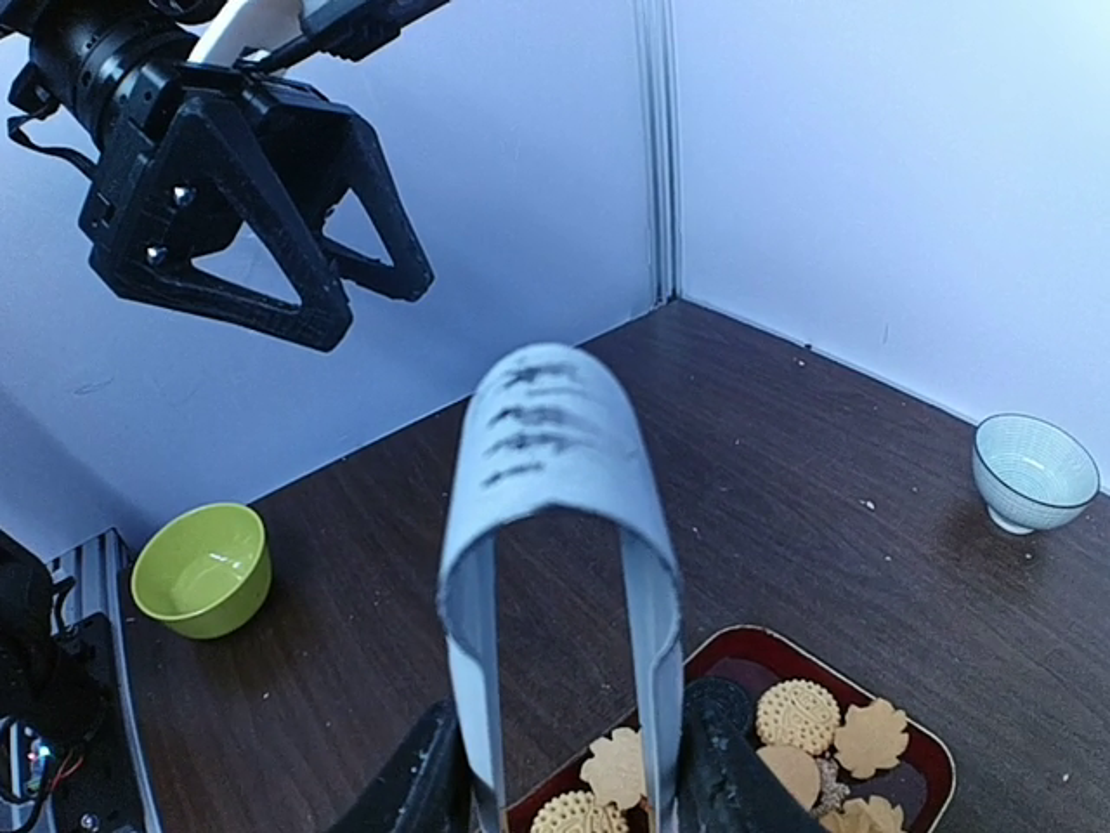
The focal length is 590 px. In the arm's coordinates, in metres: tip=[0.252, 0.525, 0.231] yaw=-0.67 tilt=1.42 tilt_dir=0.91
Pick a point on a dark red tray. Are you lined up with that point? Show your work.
Dark red tray: at (757, 658)
Going straight down, the gripper lands at: (573, 728)
Gap right in the picture ≈ 0.090 m
Gap up in the picture ≈ 0.138 m
Picture right, in the arm's axes = (cos(yaw), sin(yaw)) = (cos(-0.67), sin(-0.67)) = (0.784, -0.621)
Picture up, in the arm's axes = (-sin(yaw), cos(yaw)) = (0.621, 0.784)
Move = gap right × picture right + gap up × picture up = 0.090 × (0.784, -0.621) + 0.138 × (0.621, 0.784) = (0.156, 0.052) m
Target = tip + move = (0.252, 0.525) + (0.156, 0.052) = (0.408, 0.577) m
Length of the move = √(0.156² + 0.052²) = 0.164 m
Lined up (within 0.02 m)? 0.164 ≥ 0.02, so no
